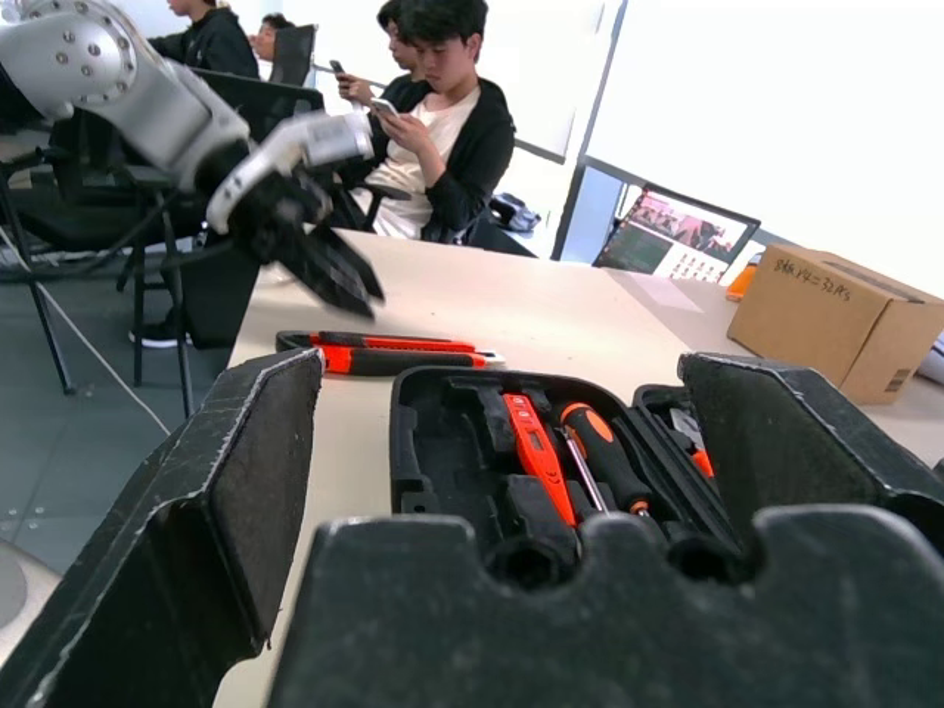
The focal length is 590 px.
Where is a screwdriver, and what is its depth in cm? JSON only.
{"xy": [595, 438], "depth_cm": 31.6}
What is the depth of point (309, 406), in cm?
9.7
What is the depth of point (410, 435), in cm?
28.2
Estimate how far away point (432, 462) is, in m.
0.29
